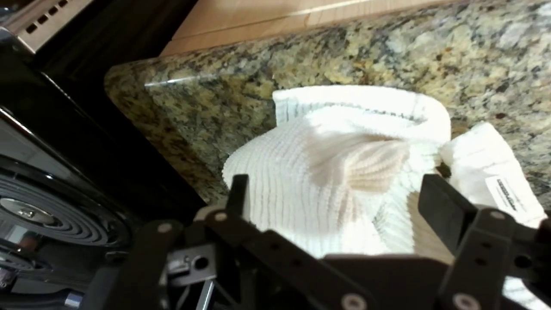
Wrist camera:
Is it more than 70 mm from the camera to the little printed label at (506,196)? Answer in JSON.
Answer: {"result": true}
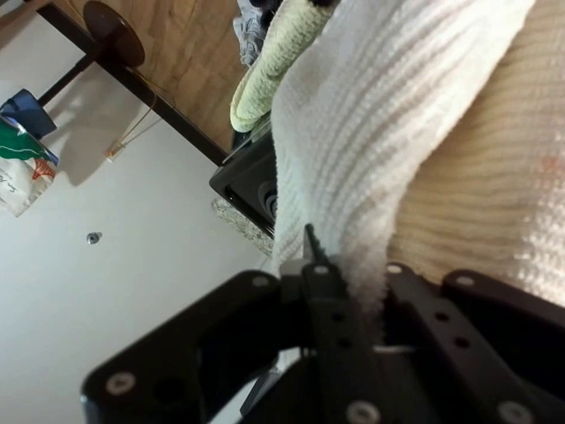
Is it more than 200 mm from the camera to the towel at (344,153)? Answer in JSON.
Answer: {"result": false}
